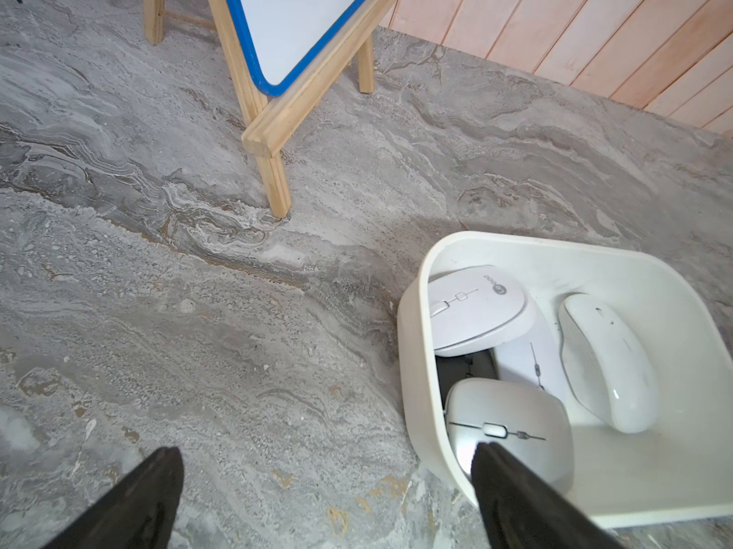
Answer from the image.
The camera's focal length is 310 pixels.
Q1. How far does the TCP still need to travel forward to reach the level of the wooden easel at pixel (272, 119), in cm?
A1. 14.6 cm.

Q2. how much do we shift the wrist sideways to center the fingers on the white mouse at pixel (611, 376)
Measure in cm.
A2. Right by 21.9 cm.

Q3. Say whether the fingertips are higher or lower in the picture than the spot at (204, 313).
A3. Lower.

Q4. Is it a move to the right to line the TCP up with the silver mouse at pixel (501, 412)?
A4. Yes.

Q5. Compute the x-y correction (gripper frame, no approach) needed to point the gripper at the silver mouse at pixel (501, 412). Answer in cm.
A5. Right by 10.3 cm; down by 5.9 cm.

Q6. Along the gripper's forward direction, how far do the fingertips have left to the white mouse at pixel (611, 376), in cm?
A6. 11.8 cm.

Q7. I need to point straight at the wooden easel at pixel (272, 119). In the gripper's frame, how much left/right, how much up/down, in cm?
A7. Left by 3.3 cm; up by 8.5 cm.

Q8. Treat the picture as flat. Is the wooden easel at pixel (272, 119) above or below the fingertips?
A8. Above.

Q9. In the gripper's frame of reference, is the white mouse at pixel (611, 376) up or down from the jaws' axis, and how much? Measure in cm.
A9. Down by 8.1 cm.

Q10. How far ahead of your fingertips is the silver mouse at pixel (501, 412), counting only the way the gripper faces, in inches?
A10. 2.6 in.

